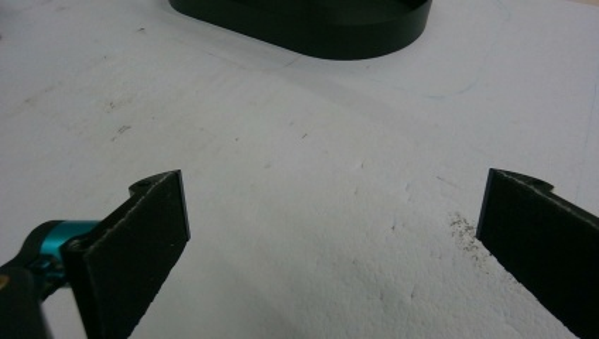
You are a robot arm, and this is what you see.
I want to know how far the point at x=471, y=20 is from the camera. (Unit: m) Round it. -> Somewhere near 0.27 metres.
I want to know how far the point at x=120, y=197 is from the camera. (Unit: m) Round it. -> Somewhere near 0.18 metres.
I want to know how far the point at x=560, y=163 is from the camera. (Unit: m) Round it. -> Somewhere near 0.17 metres.
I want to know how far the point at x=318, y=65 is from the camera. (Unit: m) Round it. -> Somewhere near 0.25 metres.
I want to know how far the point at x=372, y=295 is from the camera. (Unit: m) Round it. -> Somewhere near 0.13 metres.
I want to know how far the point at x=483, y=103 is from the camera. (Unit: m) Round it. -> Somewhere near 0.21 metres.
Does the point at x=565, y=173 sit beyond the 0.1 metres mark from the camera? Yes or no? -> Yes
